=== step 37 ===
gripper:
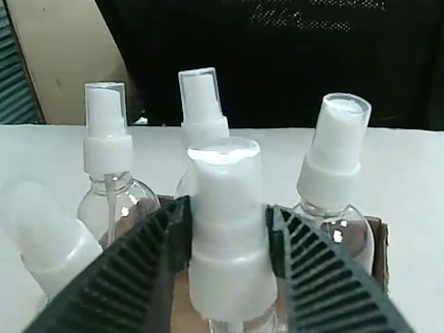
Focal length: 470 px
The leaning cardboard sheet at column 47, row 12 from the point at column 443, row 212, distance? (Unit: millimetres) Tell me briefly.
1145 mm or so.
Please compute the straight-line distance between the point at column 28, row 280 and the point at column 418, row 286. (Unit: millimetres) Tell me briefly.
Approximately 257 mm.
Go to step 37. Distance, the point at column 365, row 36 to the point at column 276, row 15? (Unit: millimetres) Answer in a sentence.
They're about 107 mm apart.
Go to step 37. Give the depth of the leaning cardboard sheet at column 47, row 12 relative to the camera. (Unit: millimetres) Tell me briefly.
1216 mm, roughly.
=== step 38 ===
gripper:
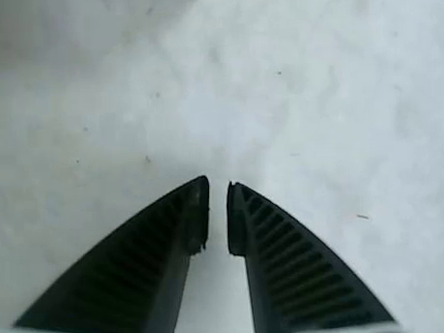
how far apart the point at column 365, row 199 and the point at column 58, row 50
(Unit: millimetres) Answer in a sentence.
It comes to 98 mm.
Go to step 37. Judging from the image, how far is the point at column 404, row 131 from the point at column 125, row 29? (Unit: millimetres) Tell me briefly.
Roughly 352 mm in a straight line.
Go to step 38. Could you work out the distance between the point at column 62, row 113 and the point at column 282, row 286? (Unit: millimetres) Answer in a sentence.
I'd say 81 mm.
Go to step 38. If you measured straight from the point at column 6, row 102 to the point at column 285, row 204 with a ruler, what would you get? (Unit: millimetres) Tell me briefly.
Just about 84 mm.
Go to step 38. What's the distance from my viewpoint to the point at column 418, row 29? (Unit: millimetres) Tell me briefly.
About 131 mm.
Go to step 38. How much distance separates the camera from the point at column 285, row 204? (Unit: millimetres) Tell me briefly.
Looks like 133 mm.
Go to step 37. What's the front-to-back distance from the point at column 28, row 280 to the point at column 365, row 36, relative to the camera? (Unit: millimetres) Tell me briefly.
Roughly 202 mm.
